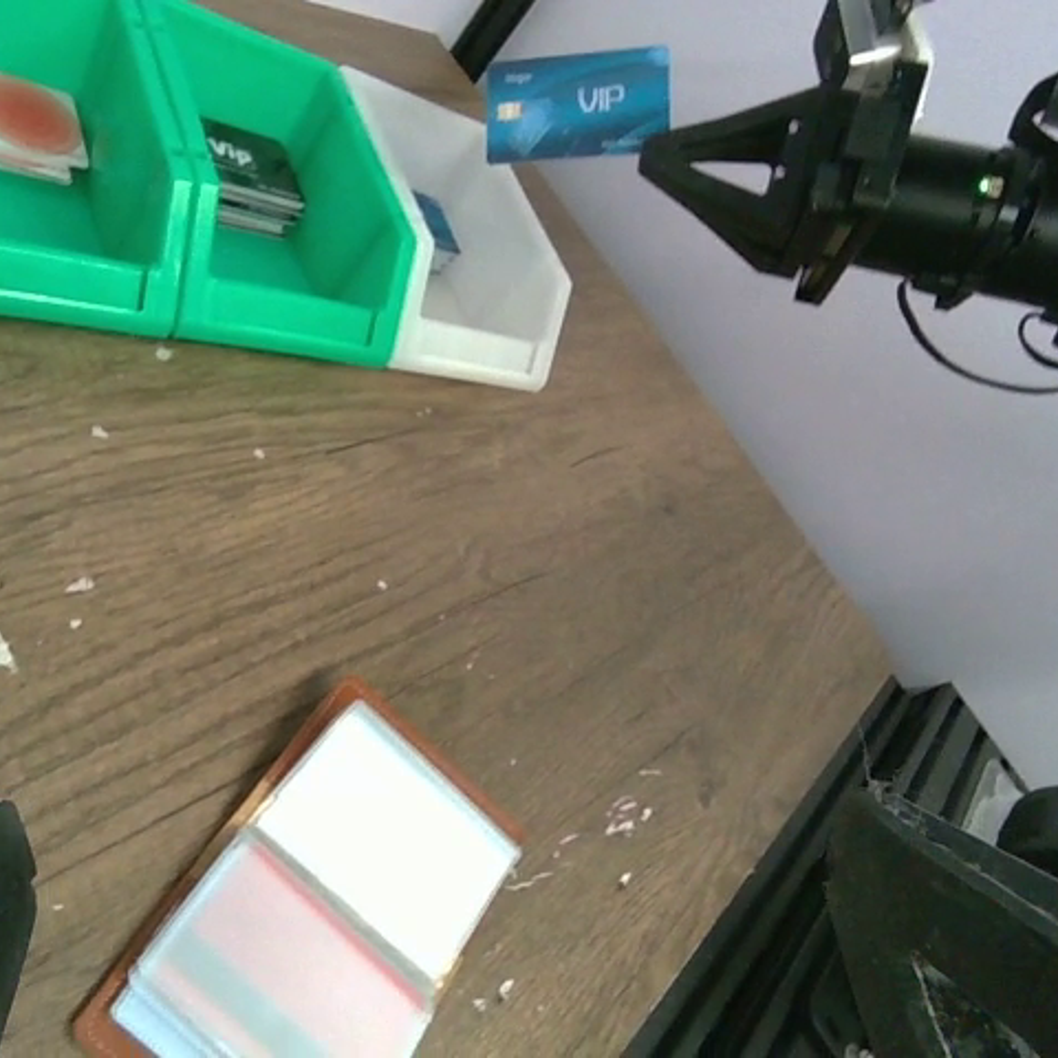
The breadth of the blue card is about 0.05 metres.
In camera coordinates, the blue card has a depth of 0.40 metres.
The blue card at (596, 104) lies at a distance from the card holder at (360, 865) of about 0.35 metres.
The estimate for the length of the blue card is 0.08 metres.
